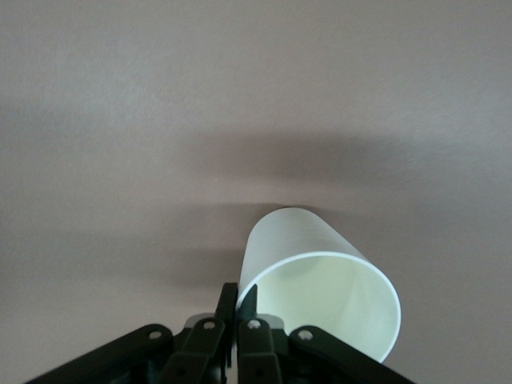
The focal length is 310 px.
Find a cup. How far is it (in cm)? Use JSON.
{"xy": [315, 280], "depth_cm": 20.8}
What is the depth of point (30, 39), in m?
0.185
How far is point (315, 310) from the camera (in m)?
0.190
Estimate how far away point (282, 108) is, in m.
0.202
